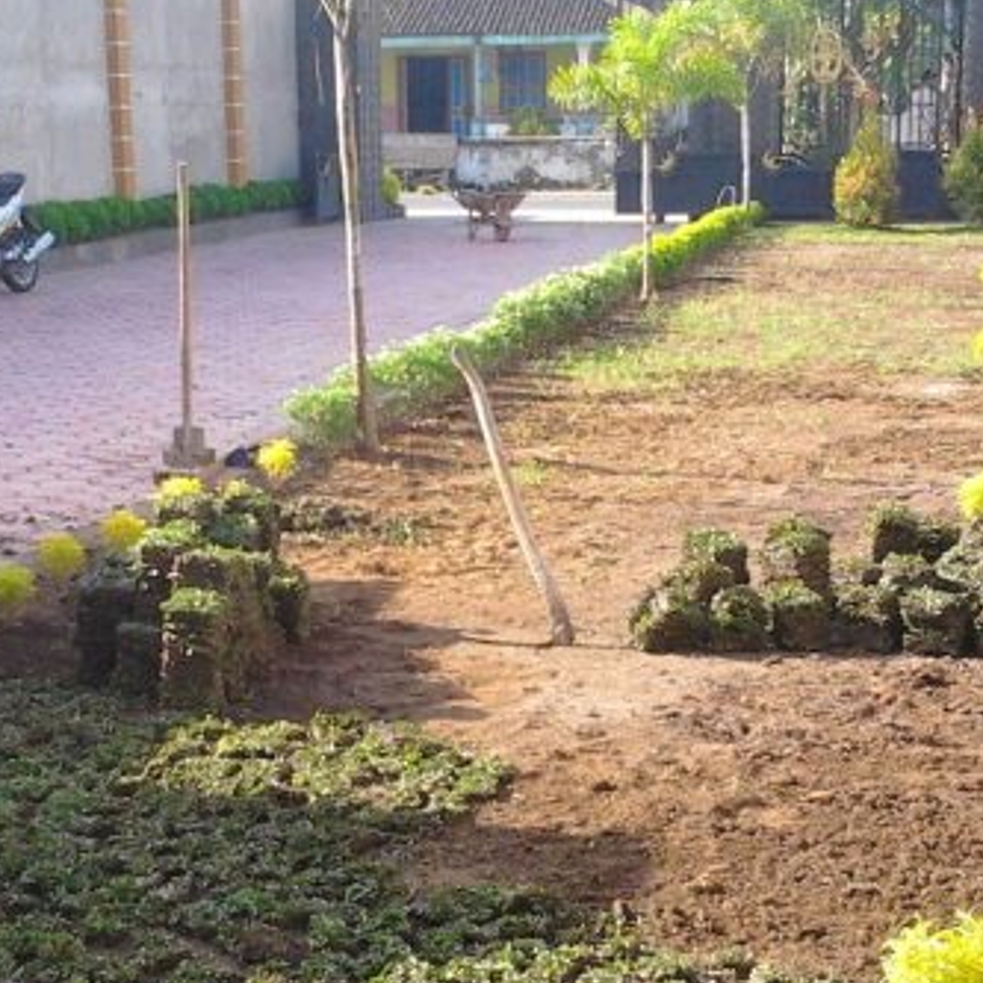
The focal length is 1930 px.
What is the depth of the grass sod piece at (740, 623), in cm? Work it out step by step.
Edges: (740, 584), (740, 652)
Physical span ~ 21.3 cm
Span in pixels = 652 - 584 = 68 px
Distance from the camera = focal length * physical span / span in pixels = 1930 * 21.3 / 68 = 604.5 cm
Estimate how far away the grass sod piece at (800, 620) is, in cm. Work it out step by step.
Edges: (799, 581), (799, 652)
Physical span ~ 22.1 cm
Span in pixels = 652 - 581 = 71 px
Distance from the camera = focal length * physical span / span in pixels = 1930 * 22.1 / 71 = 600.7 cm
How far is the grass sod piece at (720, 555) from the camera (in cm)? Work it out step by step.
Edges: (683, 541), (750, 574)
Physical span ~ 24.4 cm
Span in pixels = sqrt((750 - 683)**2 + (574 - 541)**2) = 75 px
Distance from the camera = focal length * physical span / span in pixels = 1930 * 24.4 / 75 = 627.9 cm
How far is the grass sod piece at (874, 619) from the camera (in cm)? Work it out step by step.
Edges: (873, 584), (873, 653)
Physical span ~ 21.8 cm
Span in pixels = 653 - 584 = 69 px
Distance from the camera = focal length * physical span / span in pixels = 1930 * 21.8 / 69 = 609.8 cm
